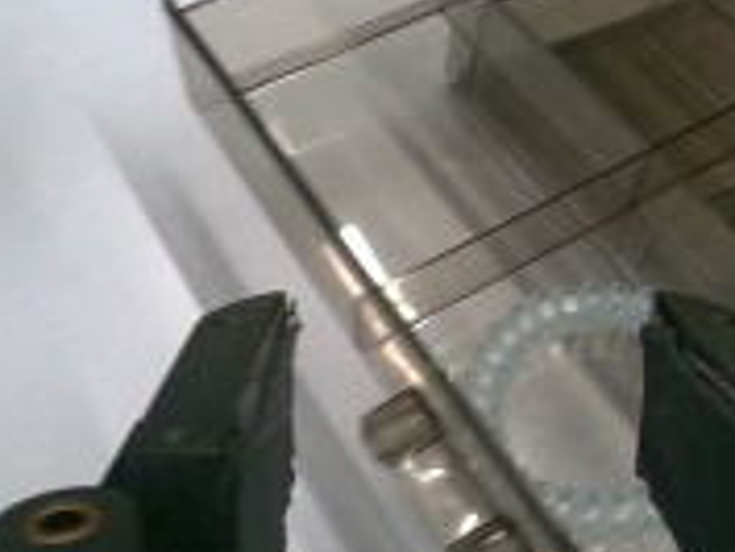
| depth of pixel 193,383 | 8cm. |
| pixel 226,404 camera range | 8cm. |
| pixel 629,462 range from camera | 19cm. |
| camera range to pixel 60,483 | 18cm. |
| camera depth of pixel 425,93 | 26cm. |
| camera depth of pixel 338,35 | 21cm. |
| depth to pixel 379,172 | 24cm. |
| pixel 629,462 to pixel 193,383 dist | 13cm. |
